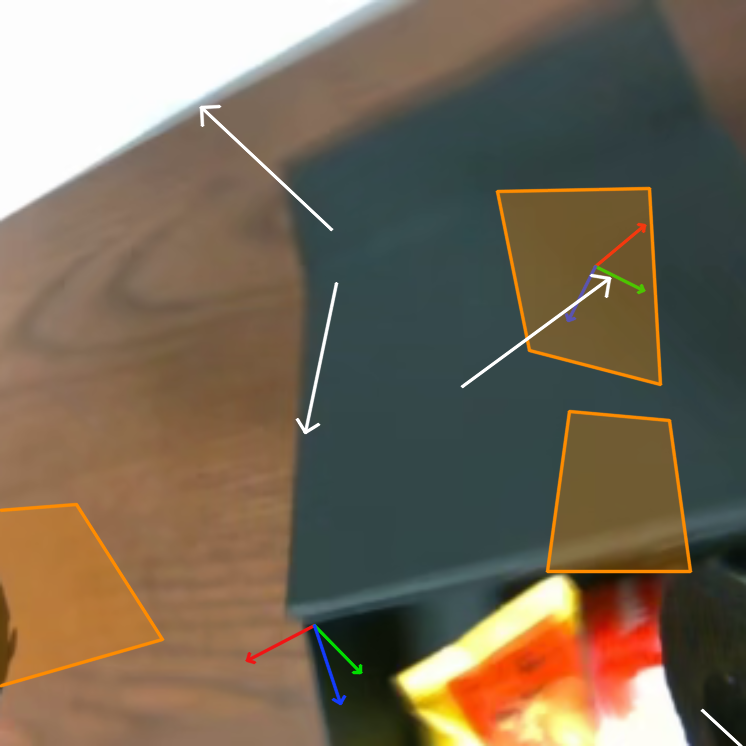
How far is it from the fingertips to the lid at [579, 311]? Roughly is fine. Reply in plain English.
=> Straight-line range from the fingertips to the lid at [579, 311]: 185mm.
